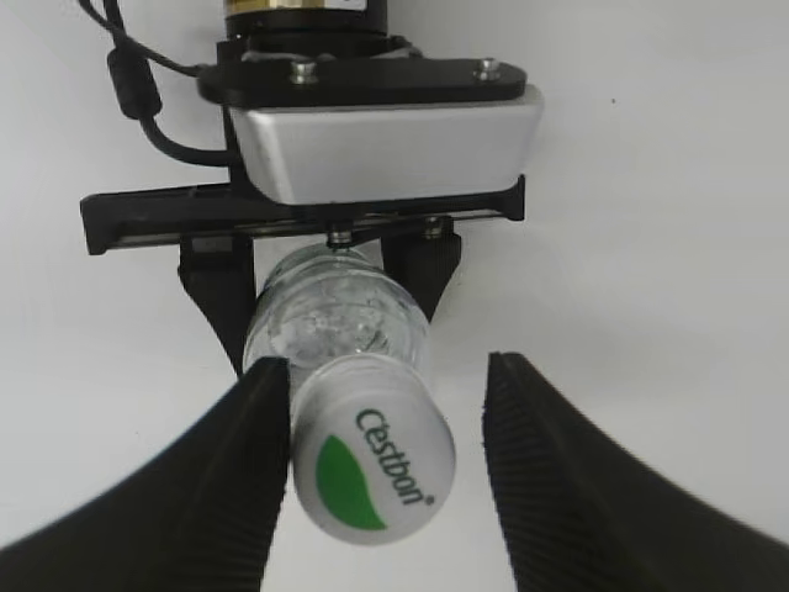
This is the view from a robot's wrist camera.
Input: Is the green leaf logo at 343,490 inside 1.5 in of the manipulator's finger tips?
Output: yep
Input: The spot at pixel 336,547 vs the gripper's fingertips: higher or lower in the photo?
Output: lower
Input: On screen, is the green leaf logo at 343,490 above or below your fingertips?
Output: below
